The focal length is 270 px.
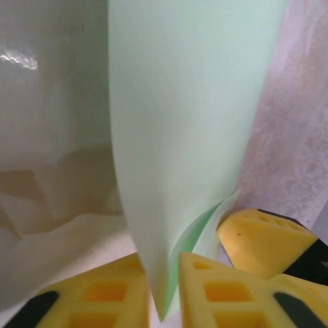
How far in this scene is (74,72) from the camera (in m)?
0.063

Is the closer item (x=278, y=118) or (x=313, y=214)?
(x=278, y=118)

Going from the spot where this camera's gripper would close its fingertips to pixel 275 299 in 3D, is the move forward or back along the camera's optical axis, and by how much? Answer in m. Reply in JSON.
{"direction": "back", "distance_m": 0.032}

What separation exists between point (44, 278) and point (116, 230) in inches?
1.08

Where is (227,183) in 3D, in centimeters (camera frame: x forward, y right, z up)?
(15.0, 3.6, -1.1)

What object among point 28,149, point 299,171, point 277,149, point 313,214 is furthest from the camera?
point 313,214

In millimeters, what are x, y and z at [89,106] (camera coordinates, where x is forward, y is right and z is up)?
(69, -19, 15)

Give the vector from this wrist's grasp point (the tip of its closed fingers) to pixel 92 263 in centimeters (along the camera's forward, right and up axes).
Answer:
(0.4, -2.7, -0.1)

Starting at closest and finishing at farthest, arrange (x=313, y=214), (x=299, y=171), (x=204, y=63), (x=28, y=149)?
(x=28, y=149) < (x=204, y=63) < (x=299, y=171) < (x=313, y=214)

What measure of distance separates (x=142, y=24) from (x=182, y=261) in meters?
0.067

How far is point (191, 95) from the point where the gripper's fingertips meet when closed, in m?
0.060

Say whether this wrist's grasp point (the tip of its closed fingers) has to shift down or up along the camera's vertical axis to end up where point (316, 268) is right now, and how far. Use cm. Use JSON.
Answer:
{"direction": "down", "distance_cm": 2.5}

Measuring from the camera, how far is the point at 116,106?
7.5cm

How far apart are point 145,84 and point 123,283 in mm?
56

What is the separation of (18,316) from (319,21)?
0.591 ft

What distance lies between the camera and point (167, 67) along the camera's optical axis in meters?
0.081

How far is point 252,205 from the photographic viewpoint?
0.200 metres

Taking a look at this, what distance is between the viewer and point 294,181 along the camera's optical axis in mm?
263

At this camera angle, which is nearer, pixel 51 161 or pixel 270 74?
pixel 51 161

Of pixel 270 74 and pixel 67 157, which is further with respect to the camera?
pixel 270 74

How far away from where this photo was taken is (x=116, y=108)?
75 millimetres

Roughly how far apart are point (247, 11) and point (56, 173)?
8.6cm

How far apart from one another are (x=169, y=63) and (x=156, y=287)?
6.9cm

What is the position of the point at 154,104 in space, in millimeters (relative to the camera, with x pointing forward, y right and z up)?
(84, -3, 19)

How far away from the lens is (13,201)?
0.217 ft

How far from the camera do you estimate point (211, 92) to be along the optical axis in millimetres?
102

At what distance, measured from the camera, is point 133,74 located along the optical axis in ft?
0.242
